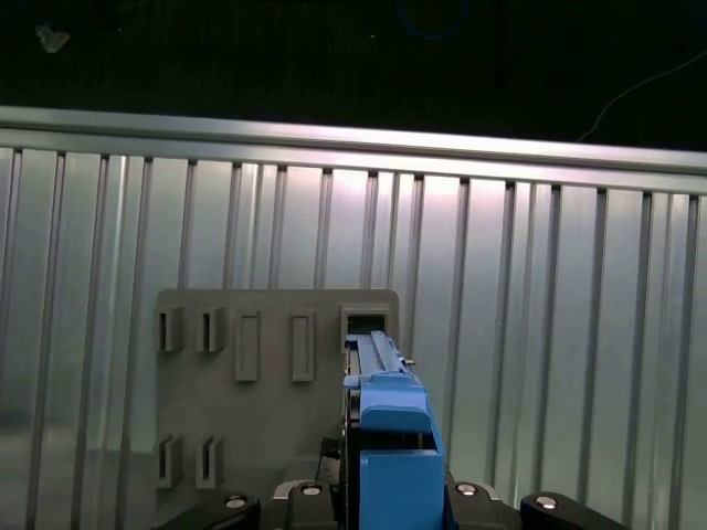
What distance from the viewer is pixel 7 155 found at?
38.3cm

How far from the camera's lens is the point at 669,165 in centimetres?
37.2

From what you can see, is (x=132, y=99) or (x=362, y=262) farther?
(x=132, y=99)

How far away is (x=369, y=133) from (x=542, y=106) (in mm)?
1015

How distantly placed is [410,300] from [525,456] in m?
0.167

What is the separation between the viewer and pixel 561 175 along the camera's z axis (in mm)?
375

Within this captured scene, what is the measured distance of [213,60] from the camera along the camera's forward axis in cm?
123.0

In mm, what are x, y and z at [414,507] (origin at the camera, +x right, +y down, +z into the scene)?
(15, 58, 105)

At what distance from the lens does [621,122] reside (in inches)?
46.70

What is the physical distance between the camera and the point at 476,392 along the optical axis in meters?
0.374

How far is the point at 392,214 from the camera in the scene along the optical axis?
380 mm

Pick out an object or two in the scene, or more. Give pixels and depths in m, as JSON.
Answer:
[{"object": "slotted holder plate", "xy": [271, 375], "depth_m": 0.369}, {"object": "disk", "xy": [389, 424], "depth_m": 0.109}]

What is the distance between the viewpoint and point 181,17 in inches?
48.86

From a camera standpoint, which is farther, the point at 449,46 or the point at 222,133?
the point at 449,46

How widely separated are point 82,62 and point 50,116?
1.111 metres

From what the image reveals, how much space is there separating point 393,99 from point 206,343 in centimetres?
102.6

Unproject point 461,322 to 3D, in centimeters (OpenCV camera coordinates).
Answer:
(9.2, 4.5, 37.5)

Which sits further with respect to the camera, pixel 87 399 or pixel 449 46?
pixel 449 46
